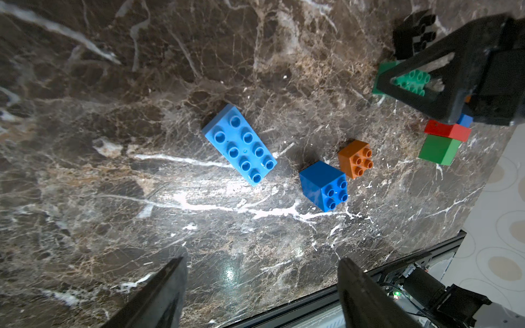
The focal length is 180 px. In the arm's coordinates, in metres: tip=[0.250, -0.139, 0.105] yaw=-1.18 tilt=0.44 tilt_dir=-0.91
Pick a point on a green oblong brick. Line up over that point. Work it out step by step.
Green oblong brick: pixel (438, 152)
Where the gripper would land: (219, 186)
Offset right in the image ≈ 0.339 m
Offset up in the image ≈ -0.004 m
Image right, in the arm's axes = (cos(yaw), sin(yaw)) = (cos(-1.18), sin(-1.18)) = (0.381, -0.925)
Image up, in the arm's axes = (-sin(yaw), cos(yaw)) = (0.925, 0.381)
Move = offset right · image right + offset up · image up = 0.339 · (0.381, -0.925) + (-0.004) · (0.925, 0.381) = (0.125, -0.315) m
New position = tip + move = (0.250, -0.139) + (0.125, -0.315) = (0.375, -0.454) m
Length of the move = √(0.125² + (-0.315)²) = 0.339 m
Lined up before moving (within 0.02 m)? 0.339 ≥ 0.02, so no
